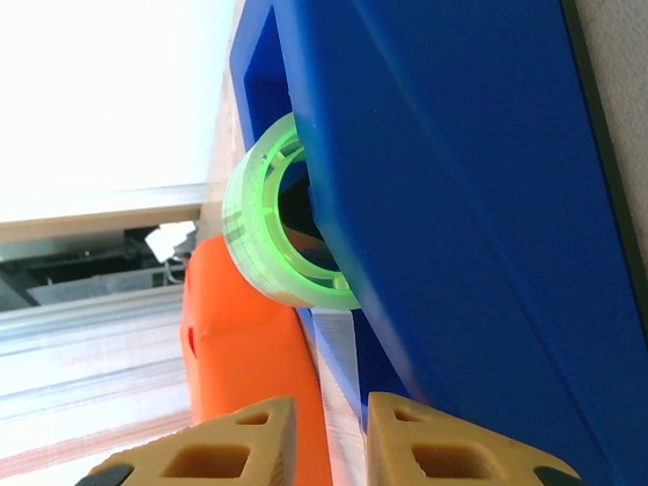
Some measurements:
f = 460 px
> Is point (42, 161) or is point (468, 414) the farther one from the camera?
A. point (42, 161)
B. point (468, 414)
A.
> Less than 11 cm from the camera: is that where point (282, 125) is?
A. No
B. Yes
B.
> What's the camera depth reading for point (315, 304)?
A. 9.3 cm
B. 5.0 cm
A.
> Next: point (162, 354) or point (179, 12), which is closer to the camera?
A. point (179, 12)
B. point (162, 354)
A.
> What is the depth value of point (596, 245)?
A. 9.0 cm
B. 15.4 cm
A.
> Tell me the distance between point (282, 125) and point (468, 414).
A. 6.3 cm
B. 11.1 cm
A.
